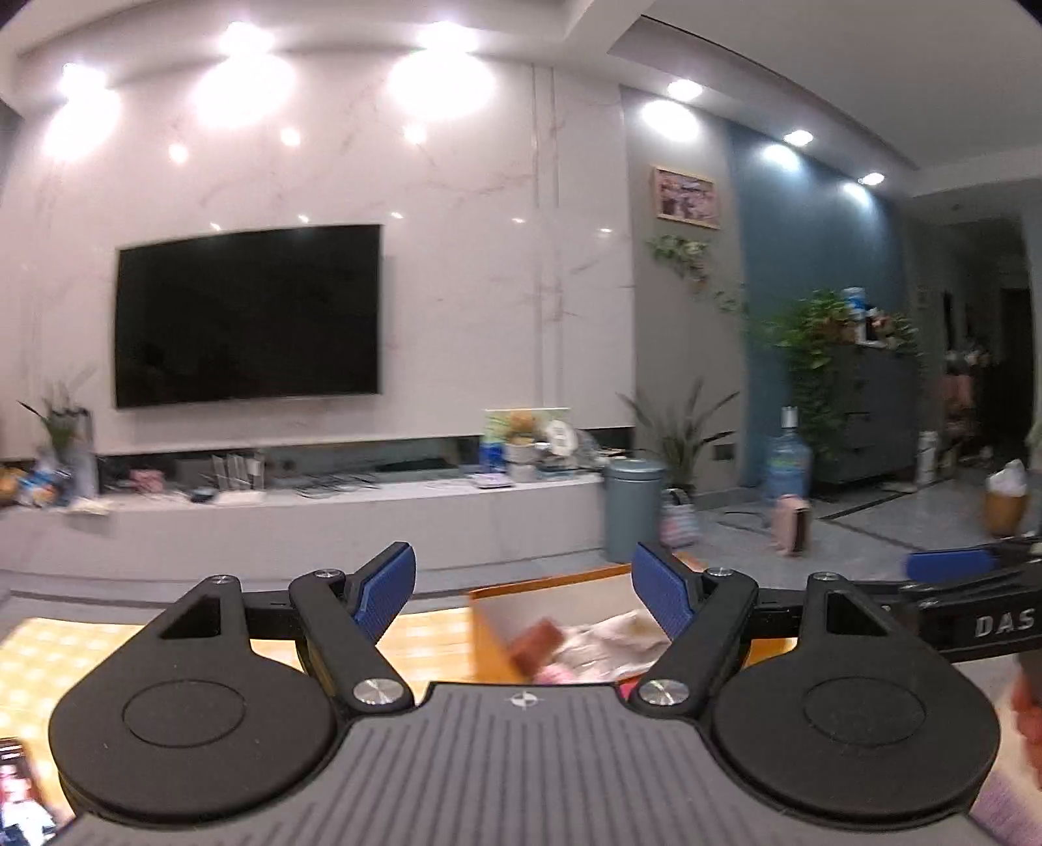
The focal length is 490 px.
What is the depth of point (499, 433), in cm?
207.5
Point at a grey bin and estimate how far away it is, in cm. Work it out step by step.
Position in the image: (631, 480)
Edges: (605, 510), (660, 510)
Size in pixels = 660 - 605 = 55 px
Physical size ~ 21.2 cm
Depth = focal length * physical size / size in pixels = 490 * 21.2 / 55 = 188.9 cm
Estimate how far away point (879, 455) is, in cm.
249.7
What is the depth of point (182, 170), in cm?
153.1
